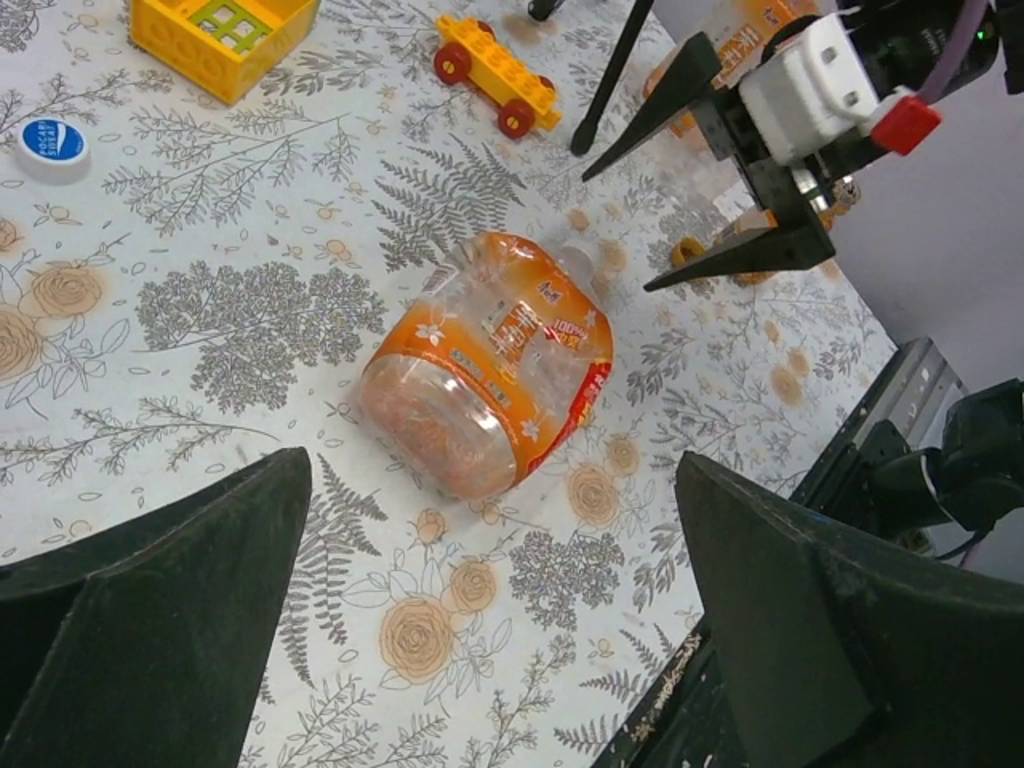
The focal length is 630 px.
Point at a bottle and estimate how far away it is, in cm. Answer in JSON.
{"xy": [492, 368], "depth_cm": 31.1}
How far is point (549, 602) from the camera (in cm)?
35.9
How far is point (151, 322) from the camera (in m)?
0.31
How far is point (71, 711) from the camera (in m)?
0.07
